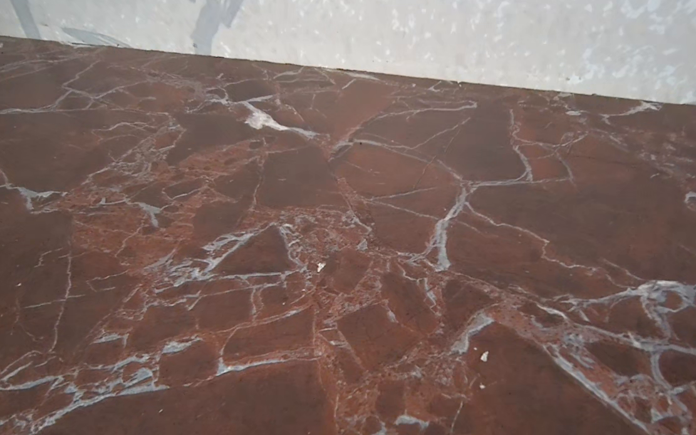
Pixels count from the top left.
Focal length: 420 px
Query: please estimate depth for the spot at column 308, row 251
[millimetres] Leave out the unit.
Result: 260
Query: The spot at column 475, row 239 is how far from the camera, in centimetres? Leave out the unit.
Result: 25.9
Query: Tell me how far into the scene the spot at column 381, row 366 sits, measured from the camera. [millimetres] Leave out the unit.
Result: 201
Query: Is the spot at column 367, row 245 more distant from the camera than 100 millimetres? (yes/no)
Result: yes
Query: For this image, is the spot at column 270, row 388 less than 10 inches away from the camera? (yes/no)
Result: yes
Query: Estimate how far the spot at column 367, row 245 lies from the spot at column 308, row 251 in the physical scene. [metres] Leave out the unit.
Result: 0.036
